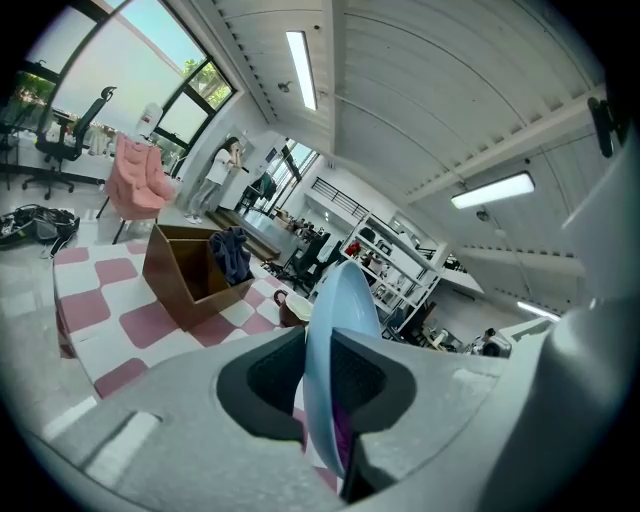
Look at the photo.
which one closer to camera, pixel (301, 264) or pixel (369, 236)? pixel (301, 264)
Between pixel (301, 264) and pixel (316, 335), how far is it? 2.12 m
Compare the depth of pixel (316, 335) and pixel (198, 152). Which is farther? pixel (198, 152)
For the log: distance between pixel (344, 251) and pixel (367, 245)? 0.44 m
